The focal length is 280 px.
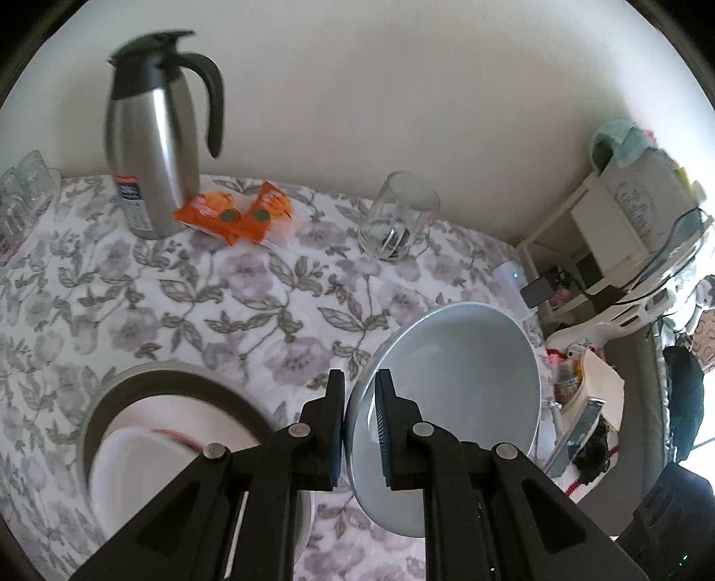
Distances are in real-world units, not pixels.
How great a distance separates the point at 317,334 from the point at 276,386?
80 mm

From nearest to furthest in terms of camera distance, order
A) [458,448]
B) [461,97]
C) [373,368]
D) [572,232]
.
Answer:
1. [458,448]
2. [373,368]
3. [461,97]
4. [572,232]

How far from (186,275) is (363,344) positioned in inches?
9.57

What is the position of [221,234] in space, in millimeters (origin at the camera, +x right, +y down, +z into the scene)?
(-175, -95, 319)

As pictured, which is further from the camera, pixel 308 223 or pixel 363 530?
pixel 308 223

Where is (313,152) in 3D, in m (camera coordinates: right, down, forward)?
(-0.072, -0.259, 0.401)

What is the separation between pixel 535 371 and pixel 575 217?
1.816 ft

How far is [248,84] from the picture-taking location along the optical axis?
0.901 feet

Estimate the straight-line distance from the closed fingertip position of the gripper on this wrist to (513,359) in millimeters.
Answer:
88

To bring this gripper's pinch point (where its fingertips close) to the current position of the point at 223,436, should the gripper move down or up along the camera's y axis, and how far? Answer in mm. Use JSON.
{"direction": "down", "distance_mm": 78}

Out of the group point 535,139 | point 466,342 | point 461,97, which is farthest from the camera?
point 535,139

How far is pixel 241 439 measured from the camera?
20.1cm

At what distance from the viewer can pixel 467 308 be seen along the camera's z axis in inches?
4.87

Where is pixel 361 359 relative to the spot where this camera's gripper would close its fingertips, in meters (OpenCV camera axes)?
(0.006, 0.029, 0.199)

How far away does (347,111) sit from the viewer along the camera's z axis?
0.34 meters

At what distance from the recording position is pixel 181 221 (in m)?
0.30

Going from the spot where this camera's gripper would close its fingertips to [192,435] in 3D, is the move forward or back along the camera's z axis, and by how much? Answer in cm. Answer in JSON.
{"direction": "forward", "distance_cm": 6.9}

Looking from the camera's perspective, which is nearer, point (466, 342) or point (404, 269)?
point (466, 342)

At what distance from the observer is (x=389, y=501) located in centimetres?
10.2

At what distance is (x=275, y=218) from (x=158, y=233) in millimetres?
171

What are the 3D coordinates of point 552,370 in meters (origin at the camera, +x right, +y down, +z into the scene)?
(0.400, 0.129, 0.445)

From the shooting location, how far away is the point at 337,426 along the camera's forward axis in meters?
0.08

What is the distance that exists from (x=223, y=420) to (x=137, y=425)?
9.0 cm

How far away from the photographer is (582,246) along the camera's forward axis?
0.62 m

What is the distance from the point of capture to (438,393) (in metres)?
0.15

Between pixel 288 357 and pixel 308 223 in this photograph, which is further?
pixel 308 223

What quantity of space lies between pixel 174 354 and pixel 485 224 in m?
0.64
